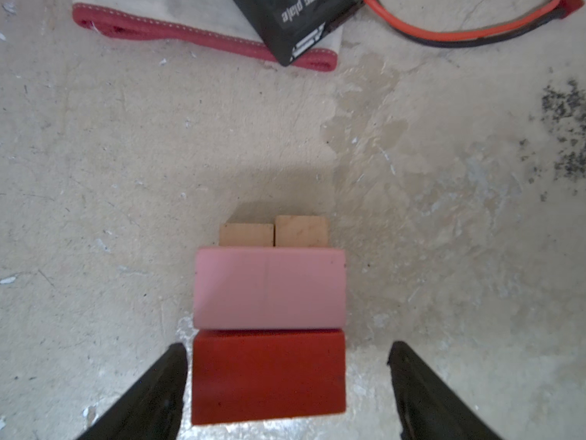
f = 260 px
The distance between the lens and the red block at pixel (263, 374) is 9.7 cm.
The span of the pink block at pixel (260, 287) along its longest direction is 5.9 cm.
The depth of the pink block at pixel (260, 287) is 10.3 cm.
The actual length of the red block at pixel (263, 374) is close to 5.7 cm.
